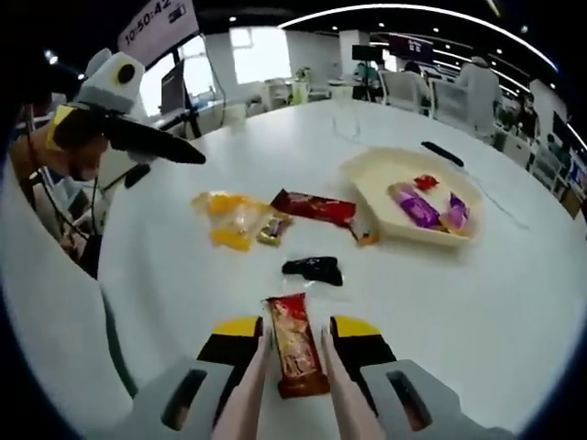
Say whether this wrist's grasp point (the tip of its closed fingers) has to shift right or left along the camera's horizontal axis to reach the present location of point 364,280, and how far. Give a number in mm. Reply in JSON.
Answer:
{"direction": "right", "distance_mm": 48}

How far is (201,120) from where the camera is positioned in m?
1.70

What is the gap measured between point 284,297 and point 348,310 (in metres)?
0.05

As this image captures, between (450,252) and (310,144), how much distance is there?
0.33 m

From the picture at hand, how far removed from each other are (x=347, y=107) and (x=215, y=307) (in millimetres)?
839

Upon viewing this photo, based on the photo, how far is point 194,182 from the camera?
32.3 centimetres

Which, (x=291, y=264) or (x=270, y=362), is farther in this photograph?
(x=291, y=264)

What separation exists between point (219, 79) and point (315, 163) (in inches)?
185.62

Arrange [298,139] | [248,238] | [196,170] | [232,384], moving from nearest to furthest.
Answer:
[232,384]
[248,238]
[196,170]
[298,139]

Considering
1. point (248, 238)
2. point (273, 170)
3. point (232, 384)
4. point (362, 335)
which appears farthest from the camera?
point (273, 170)

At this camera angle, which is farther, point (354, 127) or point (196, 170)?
point (354, 127)

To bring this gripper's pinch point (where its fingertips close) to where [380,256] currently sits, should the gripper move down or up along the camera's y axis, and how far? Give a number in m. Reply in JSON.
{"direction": "up", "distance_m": 0.027}

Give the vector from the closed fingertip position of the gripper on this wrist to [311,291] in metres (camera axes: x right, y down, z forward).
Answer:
(0.001, -0.001, 0.030)

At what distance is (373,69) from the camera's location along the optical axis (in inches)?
99.42

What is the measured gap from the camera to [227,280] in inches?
6.80

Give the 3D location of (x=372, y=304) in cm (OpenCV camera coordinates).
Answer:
(6.2, 6.4, 14.2)

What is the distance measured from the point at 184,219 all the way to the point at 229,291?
5.79 inches

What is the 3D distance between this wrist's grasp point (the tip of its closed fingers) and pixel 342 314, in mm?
31

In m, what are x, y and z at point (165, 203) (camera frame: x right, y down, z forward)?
(-0.236, -0.044, 0.290)

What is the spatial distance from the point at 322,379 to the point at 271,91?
478.8 centimetres

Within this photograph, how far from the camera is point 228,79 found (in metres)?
3.32

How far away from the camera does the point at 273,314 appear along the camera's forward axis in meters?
0.14

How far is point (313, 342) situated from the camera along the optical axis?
0.391 ft

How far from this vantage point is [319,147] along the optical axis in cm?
37.0

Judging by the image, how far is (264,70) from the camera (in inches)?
141.78

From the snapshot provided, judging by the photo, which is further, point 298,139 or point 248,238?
point 298,139

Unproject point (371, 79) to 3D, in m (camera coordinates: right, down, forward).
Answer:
(1.427, -2.819, 2.688)
